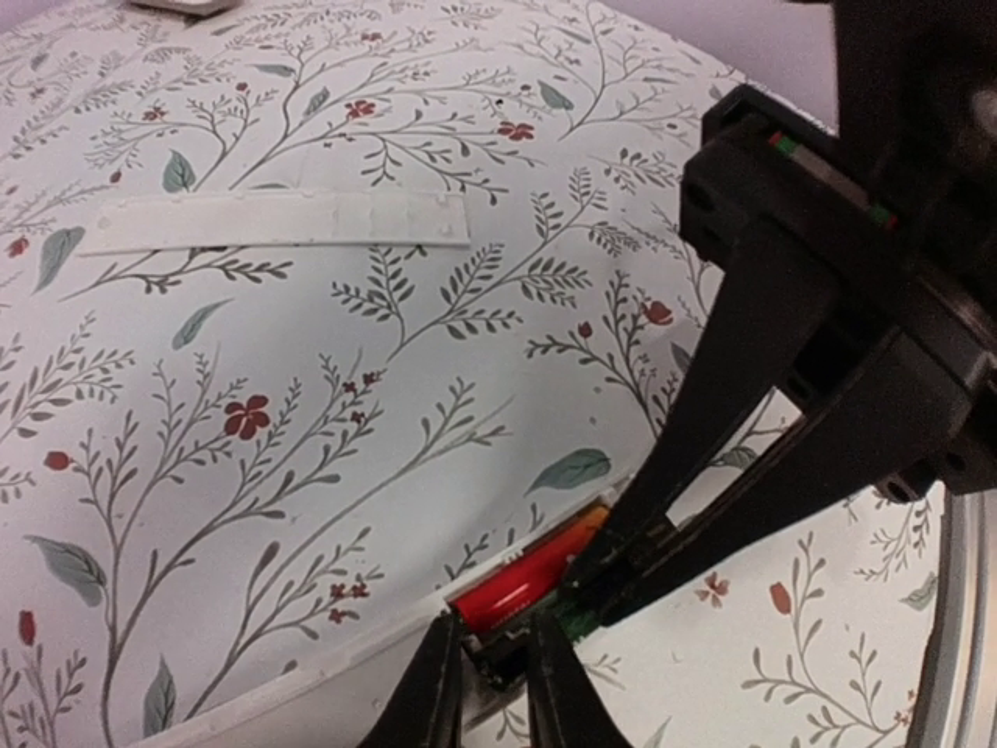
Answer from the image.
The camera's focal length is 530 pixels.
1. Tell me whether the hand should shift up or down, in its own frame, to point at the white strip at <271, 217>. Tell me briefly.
It's up.
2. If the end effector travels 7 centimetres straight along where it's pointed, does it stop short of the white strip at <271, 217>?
yes
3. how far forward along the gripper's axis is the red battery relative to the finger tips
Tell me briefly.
Approx. 1.7 centimetres.
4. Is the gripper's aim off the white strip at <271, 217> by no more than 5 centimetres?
no
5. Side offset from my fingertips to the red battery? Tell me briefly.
Close to 0.8 centimetres right.
